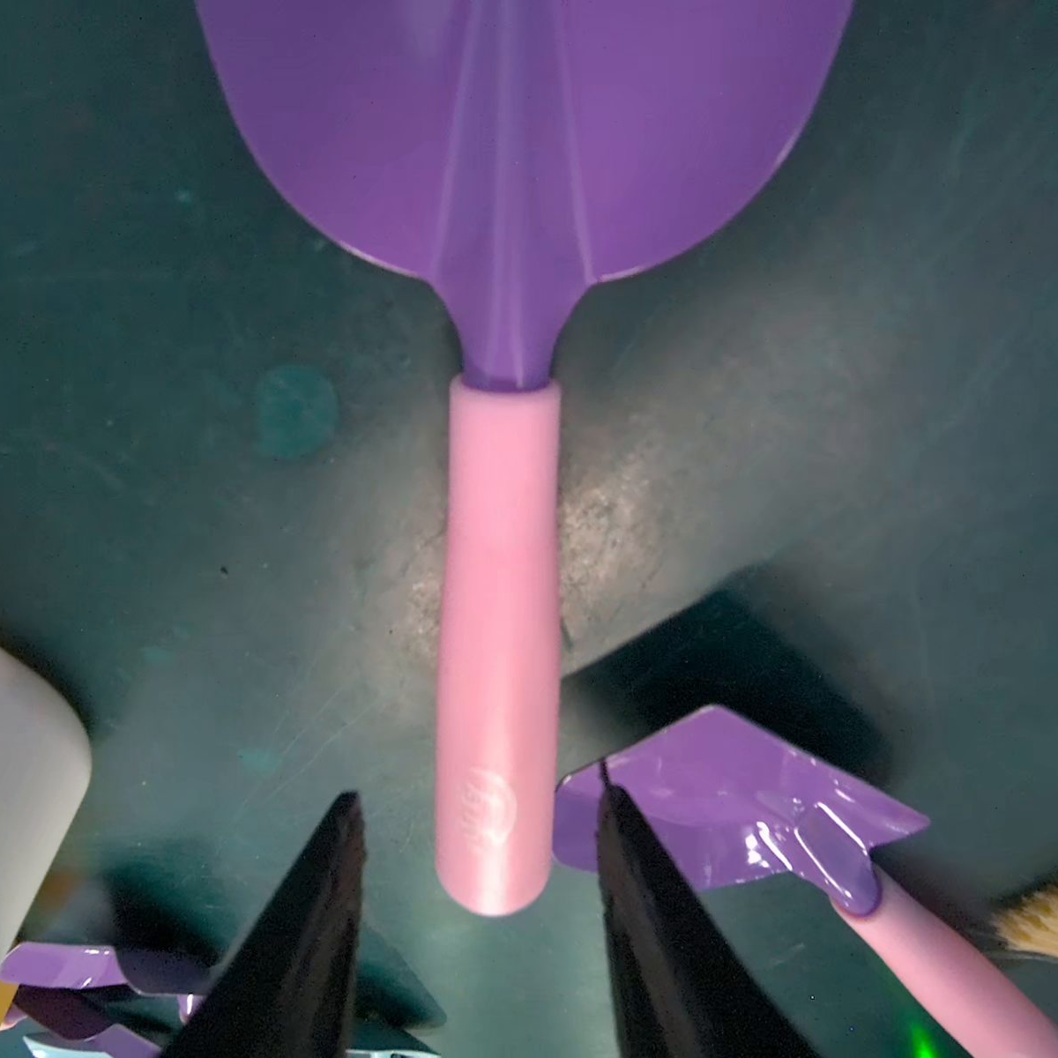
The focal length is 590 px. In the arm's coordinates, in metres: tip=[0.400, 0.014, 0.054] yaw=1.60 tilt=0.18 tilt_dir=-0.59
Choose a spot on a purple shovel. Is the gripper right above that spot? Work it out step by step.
Purple shovel: pixel (512, 137)
Spot straight below the gripper: (480, 762)
Error right in the picture ≈ 0.001 m
Error up in the picture ≈ 0.088 m
Picture right, in the arm's axes = (cos(yaw), sin(yaw)) = (cos(1.60), sin(1.60)) = (-0.029, 1.000)
Picture up, in the arm's axes = (-sin(yaw), cos(yaw)) = (-1.000, -0.029)
Move = error right × picture right + error up × picture up = 0.001 × (-0.029, 1.000) + 0.088 × (-1.000, -0.029) = (-0.088, -0.002) m
New position = tip + move = (0.400, 0.014) + (-0.088, -0.002) = (0.312, 0.012) m
Distance to move = √((-0.088)² + (-0.002)²) = 0.088 m
Lined up (within 0.02 m)? 0.088 ≥ 0.02, so no
